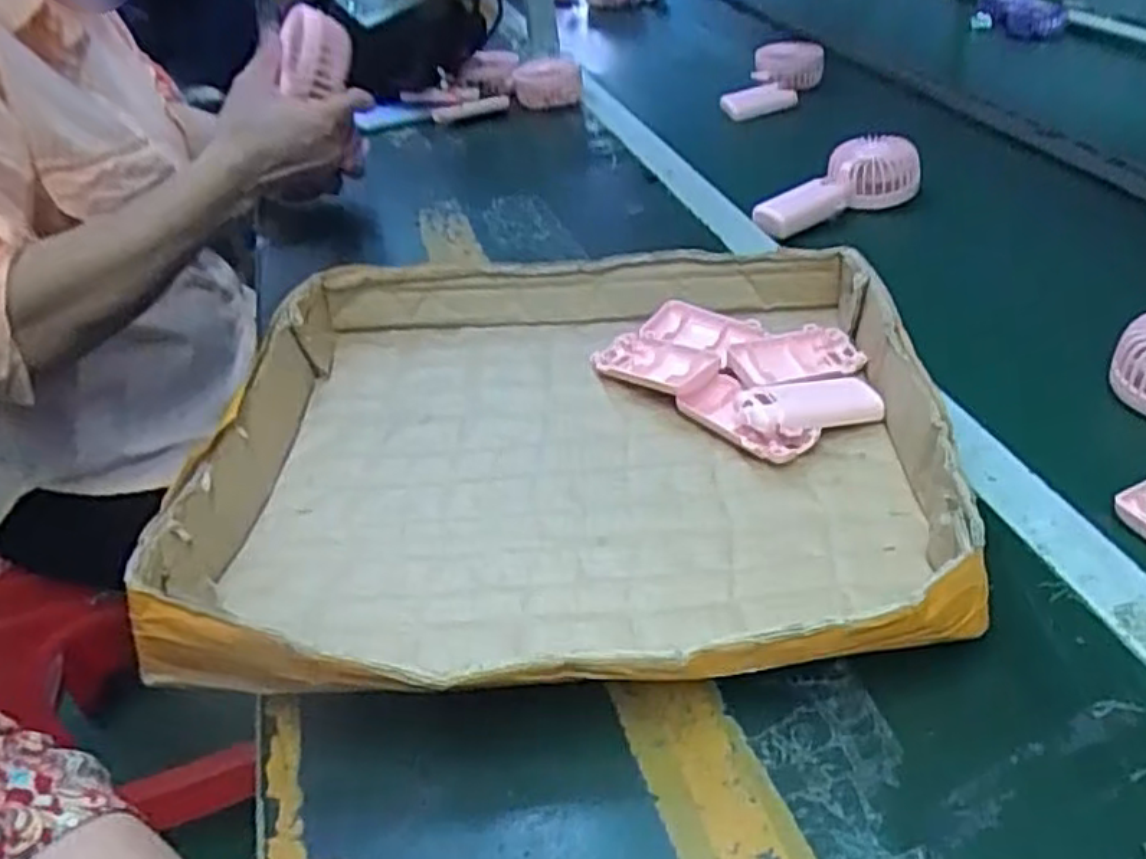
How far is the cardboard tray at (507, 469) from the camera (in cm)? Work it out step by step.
Opposite edges: (127, 566), (985, 528)
True span ≈ 50.8 cm
Apparent span = √((985 − 127)² + (566 − 528)²) = 859 px
Focal length ≈ 890 px
Depth = focal length × true span ÷ apparent span = 890 × 50.8 ÷ 859 = 52.6 cm
